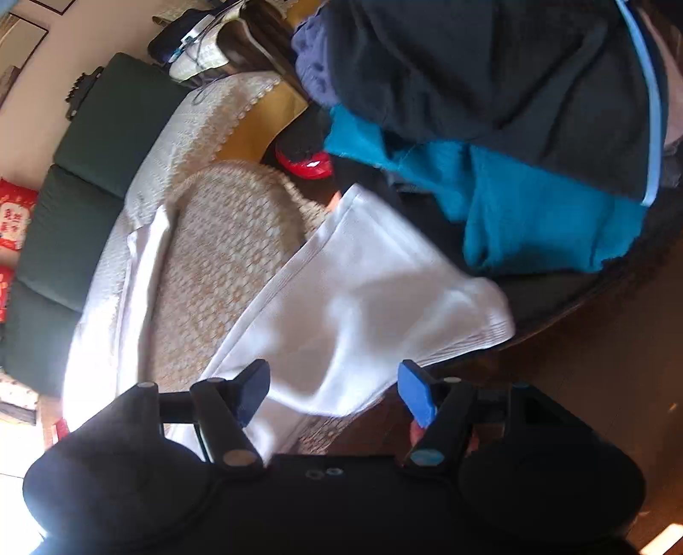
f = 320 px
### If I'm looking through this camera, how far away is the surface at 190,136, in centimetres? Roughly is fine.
84 cm

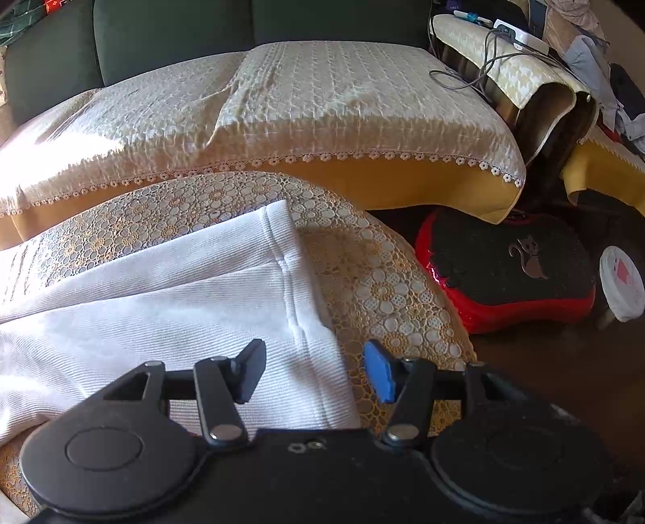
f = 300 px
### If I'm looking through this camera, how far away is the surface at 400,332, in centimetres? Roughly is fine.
22 cm

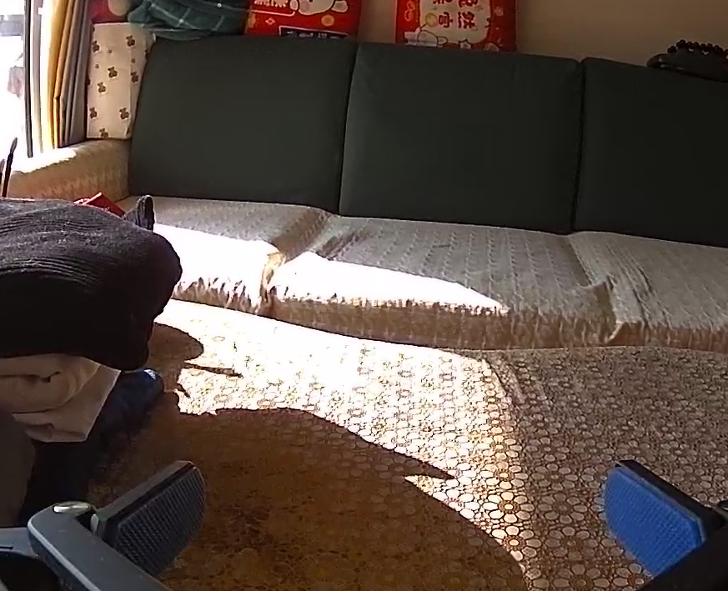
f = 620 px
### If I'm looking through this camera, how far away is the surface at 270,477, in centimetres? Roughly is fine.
53 cm

